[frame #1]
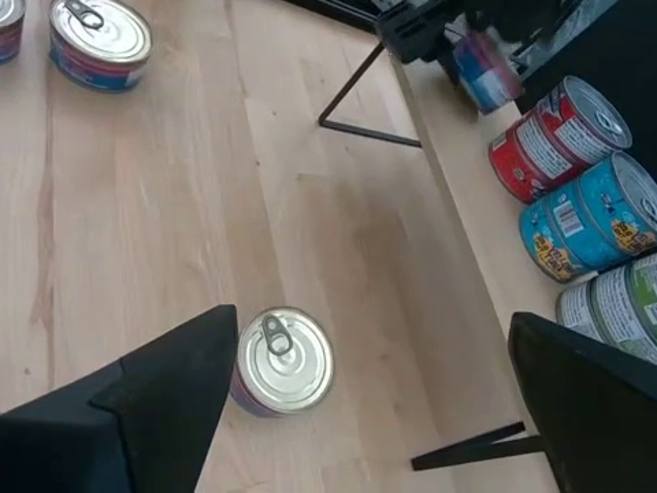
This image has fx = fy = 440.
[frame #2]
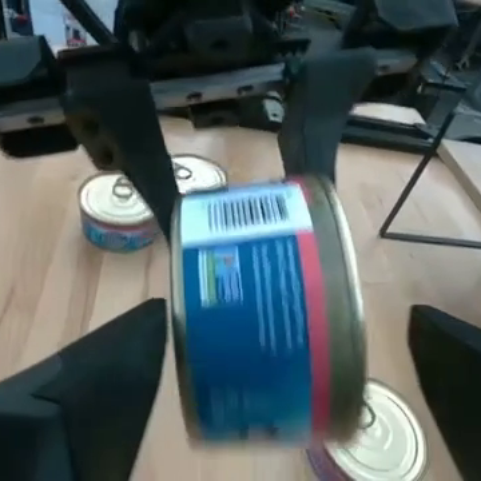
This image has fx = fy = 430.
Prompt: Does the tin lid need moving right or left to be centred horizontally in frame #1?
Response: right

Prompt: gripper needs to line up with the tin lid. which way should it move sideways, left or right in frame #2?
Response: left

